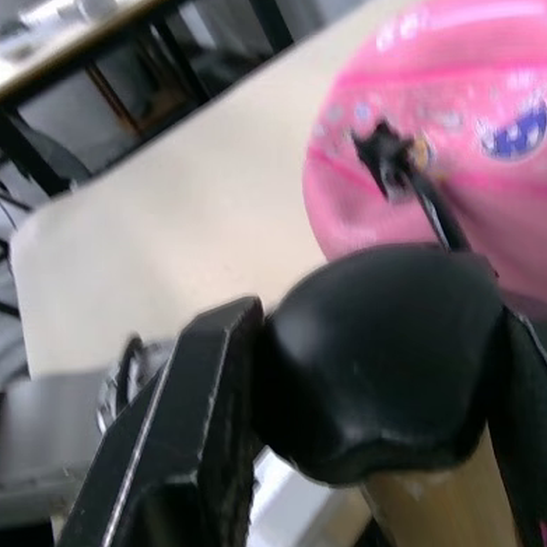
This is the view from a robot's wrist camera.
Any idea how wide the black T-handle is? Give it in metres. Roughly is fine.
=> 0.04 m.
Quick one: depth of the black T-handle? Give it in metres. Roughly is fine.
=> 0.07 m.
